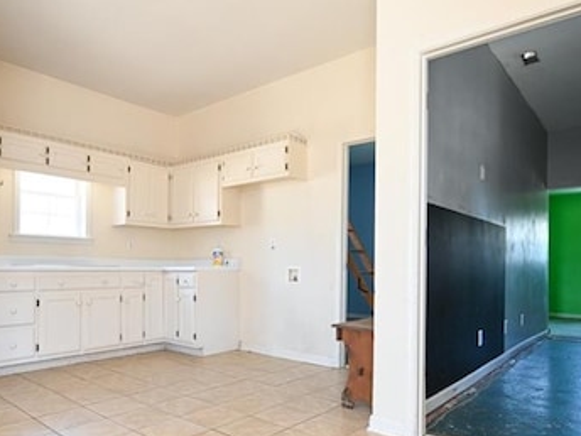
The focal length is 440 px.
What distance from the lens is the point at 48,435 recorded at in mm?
2294

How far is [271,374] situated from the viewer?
3842 mm

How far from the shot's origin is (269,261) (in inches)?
192

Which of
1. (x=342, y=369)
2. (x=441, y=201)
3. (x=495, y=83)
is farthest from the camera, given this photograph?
(x=495, y=83)

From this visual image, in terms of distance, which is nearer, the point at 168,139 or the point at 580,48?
the point at 580,48

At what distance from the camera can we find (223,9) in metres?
3.68

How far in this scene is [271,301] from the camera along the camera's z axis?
479 cm

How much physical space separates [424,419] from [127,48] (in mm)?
3921

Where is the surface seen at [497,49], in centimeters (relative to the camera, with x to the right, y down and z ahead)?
(198, -158, 469)

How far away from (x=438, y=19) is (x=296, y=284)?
2.77 metres

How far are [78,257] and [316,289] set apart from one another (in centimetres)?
264

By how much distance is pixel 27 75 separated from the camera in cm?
454

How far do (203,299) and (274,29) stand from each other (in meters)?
2.66

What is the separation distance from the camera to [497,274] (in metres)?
4.50

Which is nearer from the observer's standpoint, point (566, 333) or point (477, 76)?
point (477, 76)

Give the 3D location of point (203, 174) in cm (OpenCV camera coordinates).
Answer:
(-103, -47, 515)

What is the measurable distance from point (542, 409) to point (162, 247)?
4.35m

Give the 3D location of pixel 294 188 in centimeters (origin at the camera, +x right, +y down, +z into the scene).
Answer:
(2, -28, 477)

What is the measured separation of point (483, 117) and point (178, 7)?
2.92 meters

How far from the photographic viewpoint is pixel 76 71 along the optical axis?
15.2 feet

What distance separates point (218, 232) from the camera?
17.6ft

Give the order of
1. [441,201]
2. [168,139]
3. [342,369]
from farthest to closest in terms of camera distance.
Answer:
[168,139]
[342,369]
[441,201]

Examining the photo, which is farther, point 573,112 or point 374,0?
point 573,112
